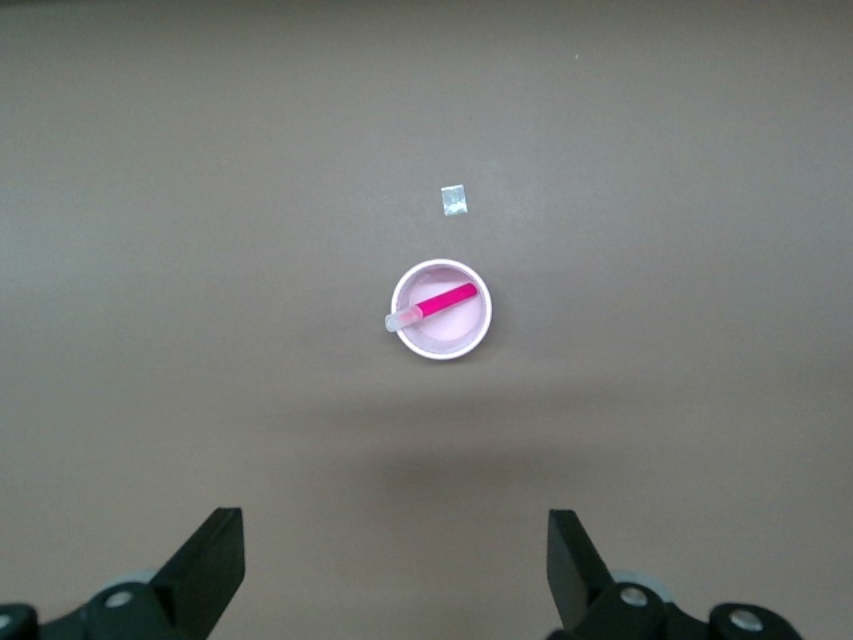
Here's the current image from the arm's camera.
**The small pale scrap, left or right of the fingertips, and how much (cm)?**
Something like 3.5 cm right.

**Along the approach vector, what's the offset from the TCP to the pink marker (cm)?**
It's 34.7 cm.

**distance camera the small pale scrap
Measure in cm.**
Roughly 53.6 cm.

